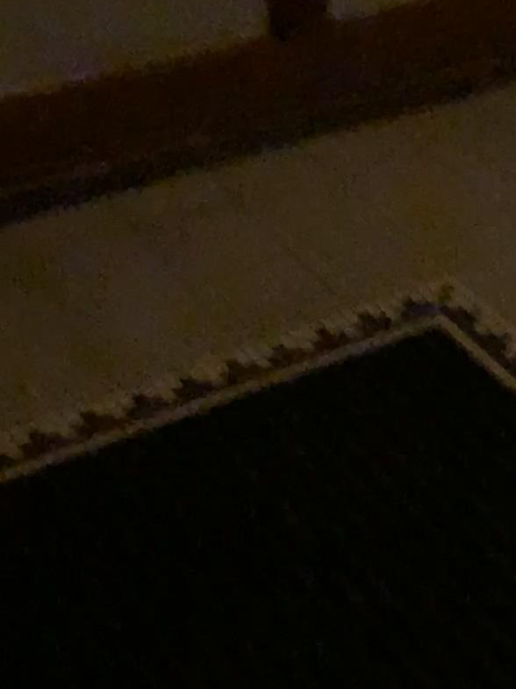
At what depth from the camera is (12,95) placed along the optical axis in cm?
242

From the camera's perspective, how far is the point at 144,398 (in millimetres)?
2071

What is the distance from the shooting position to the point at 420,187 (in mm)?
2544

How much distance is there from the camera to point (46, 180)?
2.51 meters

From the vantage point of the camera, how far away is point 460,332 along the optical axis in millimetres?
2186

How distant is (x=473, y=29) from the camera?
9.33 ft
